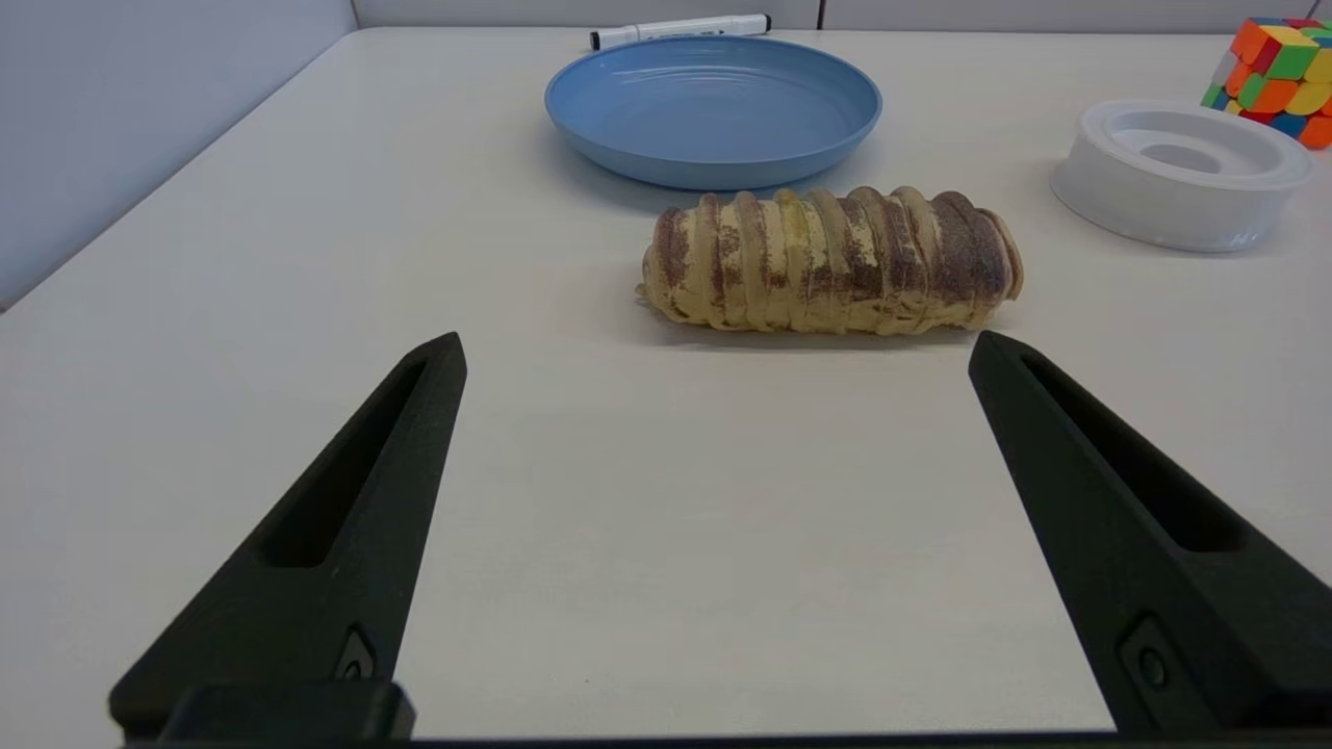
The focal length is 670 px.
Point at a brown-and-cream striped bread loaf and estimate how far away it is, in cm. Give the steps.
Location: (867, 261)
Opposite edges: (644, 261), (1020, 261)
Apparent size = 1020 - 644 = 376 px
Physical size: about 14.9 cm
Distance = focal length * physical size / apparent size = 670 * 14.9 / 376 = 26.6 cm
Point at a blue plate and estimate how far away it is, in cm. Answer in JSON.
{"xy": [700, 112], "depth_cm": 43.7}
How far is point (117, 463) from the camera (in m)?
0.224
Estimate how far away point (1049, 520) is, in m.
0.095
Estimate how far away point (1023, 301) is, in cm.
29.2
